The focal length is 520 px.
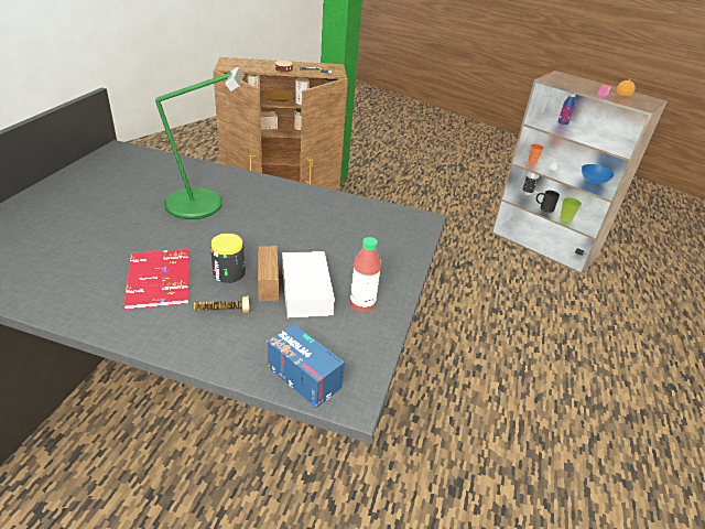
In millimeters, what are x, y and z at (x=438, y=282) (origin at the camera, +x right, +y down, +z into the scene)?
(428, 90, 2588)

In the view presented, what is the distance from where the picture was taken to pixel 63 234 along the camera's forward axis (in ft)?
4.357

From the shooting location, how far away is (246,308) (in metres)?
1.124

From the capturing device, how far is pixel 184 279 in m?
1.207

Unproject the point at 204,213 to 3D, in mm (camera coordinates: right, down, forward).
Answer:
(-405, -140, 1430)

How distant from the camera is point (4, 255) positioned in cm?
124.2

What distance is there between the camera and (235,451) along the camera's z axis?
175.8 cm

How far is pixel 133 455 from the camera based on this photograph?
5.628ft

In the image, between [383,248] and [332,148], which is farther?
[332,148]

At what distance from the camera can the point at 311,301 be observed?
1.129 metres

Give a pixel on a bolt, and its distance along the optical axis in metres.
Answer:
(224,305), 1.128 metres

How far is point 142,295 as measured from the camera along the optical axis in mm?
1151

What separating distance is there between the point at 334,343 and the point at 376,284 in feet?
0.524

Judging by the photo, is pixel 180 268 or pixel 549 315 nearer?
pixel 180 268

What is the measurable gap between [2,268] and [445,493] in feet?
4.647

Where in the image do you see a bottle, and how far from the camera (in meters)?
(366, 277), 1.124 meters

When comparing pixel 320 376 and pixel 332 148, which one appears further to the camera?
pixel 332 148

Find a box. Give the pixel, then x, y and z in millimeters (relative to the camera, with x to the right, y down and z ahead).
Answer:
(306,284), at (-102, 45, 1164)

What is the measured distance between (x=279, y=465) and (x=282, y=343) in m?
0.913

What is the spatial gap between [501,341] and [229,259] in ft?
4.885
